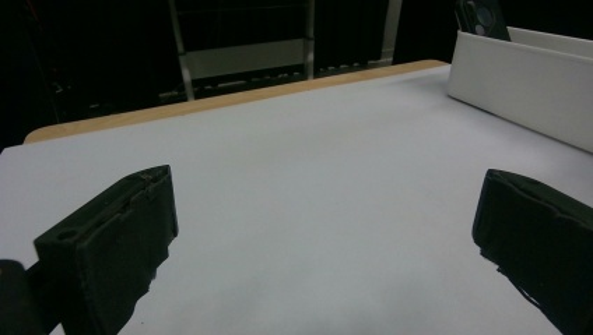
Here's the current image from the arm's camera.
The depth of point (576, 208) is 6.6 centimeters.
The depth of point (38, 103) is 112.8 centimeters.
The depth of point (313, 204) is 26.8 centimeters.
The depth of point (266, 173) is 30.6 centimeters.
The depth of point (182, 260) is 21.9 centimeters.
